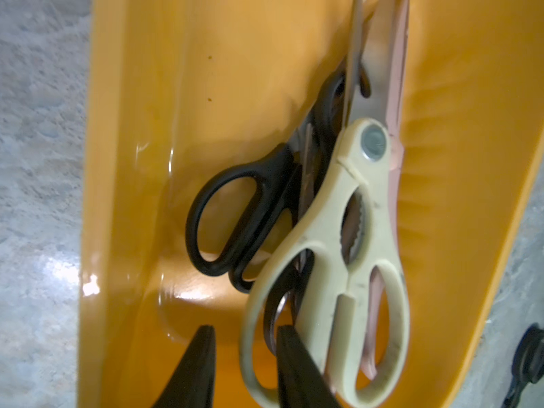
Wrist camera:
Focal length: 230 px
**How far should I advance the hand so its fingertips are level with the shears located at x=358, y=218? (Unit: cm)**
Approximately 2.7 cm.

**The shears located at x=358, y=218: lateral and vertical shift needed to align the TCP? (Unit: cm)**
Right by 5.0 cm / up by 3.8 cm.

